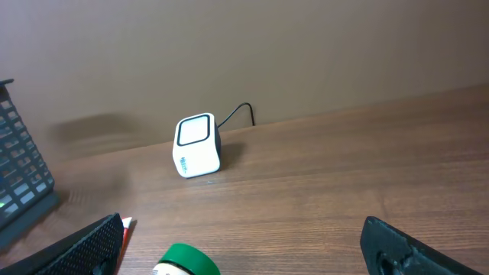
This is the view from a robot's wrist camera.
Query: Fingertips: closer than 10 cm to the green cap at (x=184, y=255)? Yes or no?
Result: No.
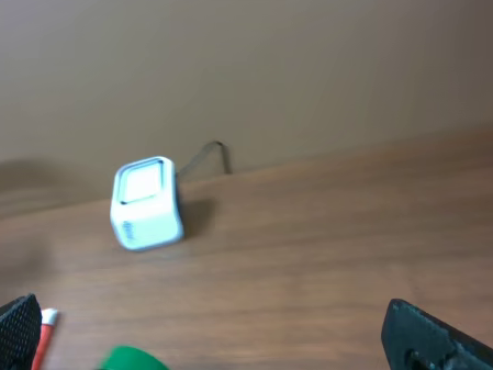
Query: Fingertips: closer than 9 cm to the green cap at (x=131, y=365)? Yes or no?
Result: No.
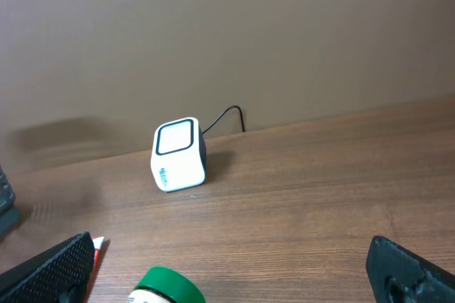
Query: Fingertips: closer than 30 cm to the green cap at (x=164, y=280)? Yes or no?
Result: Yes.
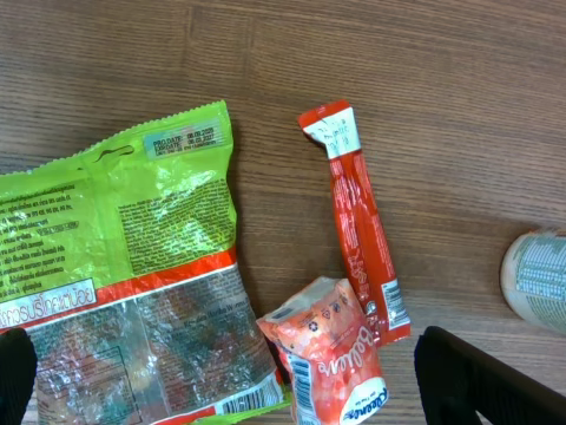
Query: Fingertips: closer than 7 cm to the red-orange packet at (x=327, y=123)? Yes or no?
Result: No.
